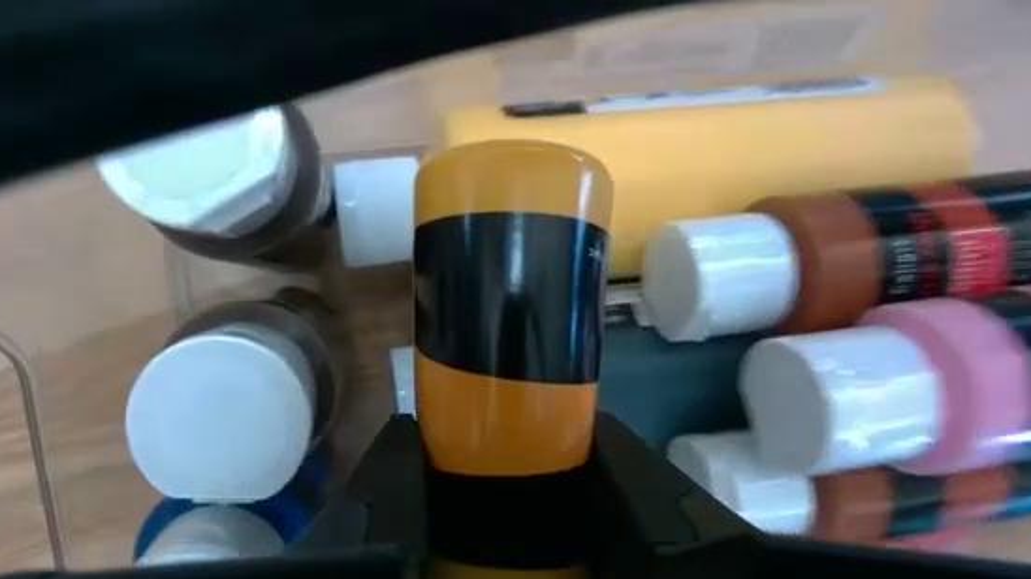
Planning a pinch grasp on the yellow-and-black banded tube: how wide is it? 2.7 cm
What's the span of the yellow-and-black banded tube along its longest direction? 4.6 cm
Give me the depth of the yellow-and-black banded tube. 8.3 cm
